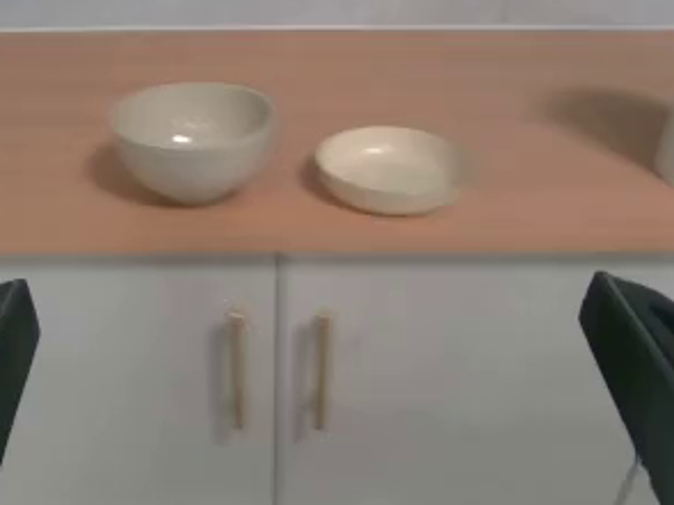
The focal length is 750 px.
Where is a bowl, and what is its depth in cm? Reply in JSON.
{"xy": [193, 126], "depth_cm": 68.5}
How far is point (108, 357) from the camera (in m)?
0.689
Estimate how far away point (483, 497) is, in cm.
82.7
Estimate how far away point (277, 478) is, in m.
0.808
